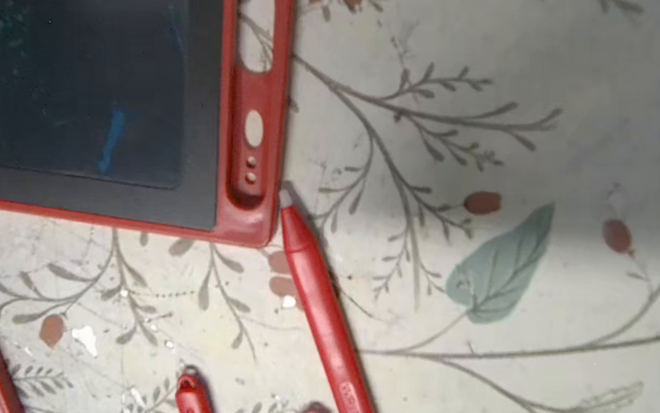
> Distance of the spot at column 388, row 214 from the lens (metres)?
Approximately 0.136 metres.
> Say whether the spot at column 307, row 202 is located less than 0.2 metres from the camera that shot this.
yes
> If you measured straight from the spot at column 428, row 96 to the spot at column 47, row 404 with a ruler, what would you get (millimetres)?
Looks like 144 millimetres.
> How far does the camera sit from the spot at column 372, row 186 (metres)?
The spot at column 372, row 186 sits about 0.135 metres away.
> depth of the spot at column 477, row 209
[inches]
Its depth is about 5.2 inches.
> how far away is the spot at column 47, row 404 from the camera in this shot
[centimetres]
The depth is 17.1 centimetres.
